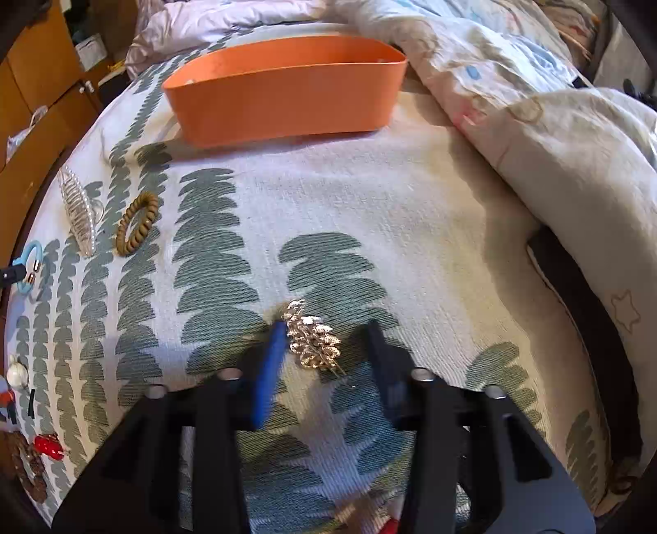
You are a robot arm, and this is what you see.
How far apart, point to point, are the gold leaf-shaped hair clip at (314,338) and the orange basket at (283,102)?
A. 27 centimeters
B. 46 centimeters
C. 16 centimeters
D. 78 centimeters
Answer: C.
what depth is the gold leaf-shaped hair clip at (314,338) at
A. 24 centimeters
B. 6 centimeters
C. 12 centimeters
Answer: C.
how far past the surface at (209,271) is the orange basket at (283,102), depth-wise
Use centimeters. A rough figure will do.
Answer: 2 centimeters.
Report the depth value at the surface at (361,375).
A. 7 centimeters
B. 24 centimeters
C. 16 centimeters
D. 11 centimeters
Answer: D.
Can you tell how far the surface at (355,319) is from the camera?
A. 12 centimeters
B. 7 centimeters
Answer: A.
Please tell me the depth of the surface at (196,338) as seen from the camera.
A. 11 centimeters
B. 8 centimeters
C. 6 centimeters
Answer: A.
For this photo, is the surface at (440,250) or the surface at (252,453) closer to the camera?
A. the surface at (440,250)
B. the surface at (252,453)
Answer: B.
